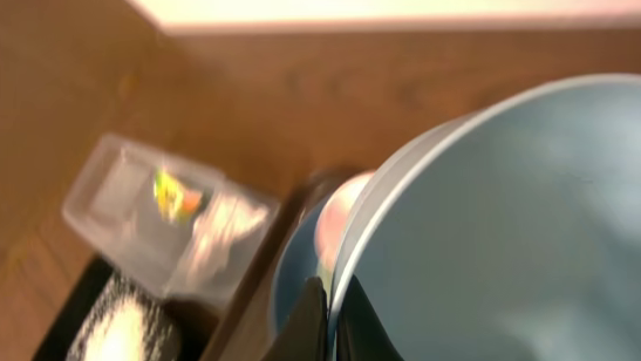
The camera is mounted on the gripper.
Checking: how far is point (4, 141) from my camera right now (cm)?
About 74.9 cm.
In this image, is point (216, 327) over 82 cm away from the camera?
no
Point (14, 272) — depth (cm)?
The camera is 78.0 cm from point (14, 272).
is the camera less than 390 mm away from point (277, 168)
no
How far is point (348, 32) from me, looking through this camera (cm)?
53.7 cm or so.
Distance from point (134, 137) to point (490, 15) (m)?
I get 0.660 m.
